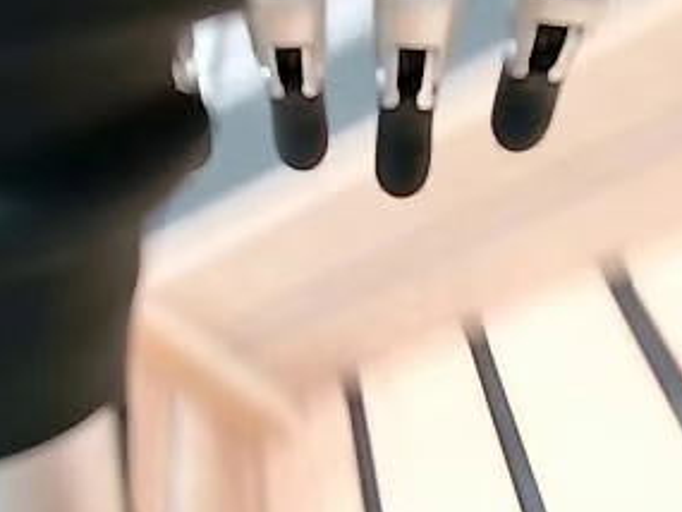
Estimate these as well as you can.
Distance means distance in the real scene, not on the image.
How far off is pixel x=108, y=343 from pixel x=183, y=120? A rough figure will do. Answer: Roughly 2 cm in a straight line.
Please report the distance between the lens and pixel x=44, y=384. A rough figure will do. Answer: 6 cm.
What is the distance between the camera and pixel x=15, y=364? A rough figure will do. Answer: I'd estimate 6 cm.
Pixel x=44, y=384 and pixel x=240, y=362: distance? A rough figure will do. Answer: Around 31 cm, point to point.
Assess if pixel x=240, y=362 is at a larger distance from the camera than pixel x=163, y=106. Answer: yes
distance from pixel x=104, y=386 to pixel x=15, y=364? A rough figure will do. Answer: 1 cm or so.
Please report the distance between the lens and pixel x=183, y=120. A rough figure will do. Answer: Around 6 cm.
